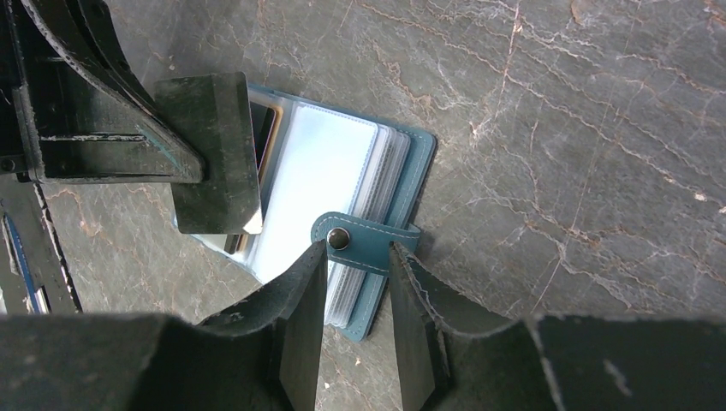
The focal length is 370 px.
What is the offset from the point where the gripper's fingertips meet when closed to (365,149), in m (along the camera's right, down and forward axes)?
(0.004, -0.042, 0.014)

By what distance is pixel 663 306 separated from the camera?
12.5 centimetres

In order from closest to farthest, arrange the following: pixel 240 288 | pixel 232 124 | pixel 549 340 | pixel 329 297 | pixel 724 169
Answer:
pixel 549 340 → pixel 724 169 → pixel 329 297 → pixel 232 124 → pixel 240 288

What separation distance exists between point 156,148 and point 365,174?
115 mm

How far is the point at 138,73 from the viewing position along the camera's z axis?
0.282 meters

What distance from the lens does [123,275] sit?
284mm

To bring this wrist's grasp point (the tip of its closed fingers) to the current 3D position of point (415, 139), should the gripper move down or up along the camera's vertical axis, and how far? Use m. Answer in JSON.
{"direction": "up", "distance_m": 0.047}

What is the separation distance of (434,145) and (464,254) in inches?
1.94

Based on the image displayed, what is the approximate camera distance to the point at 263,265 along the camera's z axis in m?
0.195

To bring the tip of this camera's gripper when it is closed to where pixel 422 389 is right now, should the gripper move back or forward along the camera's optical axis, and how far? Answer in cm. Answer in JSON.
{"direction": "back", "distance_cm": 7.6}

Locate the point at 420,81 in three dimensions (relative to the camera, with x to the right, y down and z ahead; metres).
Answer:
(0.027, -0.057, 0.170)

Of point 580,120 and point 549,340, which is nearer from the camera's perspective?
point 549,340

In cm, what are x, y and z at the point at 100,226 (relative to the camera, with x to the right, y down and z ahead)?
(-21.5, 1.6, 30.2)

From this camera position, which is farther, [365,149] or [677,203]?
[365,149]

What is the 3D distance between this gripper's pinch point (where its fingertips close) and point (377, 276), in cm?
2.9

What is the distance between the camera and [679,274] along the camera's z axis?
0.123 meters

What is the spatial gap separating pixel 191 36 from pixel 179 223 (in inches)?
5.30

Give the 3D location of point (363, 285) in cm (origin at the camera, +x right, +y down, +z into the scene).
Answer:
(0.1, 3.7, 17.4)

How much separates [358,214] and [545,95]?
3.52 inches

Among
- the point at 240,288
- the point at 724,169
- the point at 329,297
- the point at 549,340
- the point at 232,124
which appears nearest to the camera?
the point at 549,340

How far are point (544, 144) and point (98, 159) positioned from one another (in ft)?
0.721

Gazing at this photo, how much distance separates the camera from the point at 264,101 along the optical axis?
0.200 m

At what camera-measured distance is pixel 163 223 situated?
0.856 feet

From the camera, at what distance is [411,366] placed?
8.8 centimetres

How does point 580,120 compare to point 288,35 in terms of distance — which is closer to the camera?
point 580,120

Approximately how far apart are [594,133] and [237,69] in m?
0.196

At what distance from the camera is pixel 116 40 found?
0.211 metres
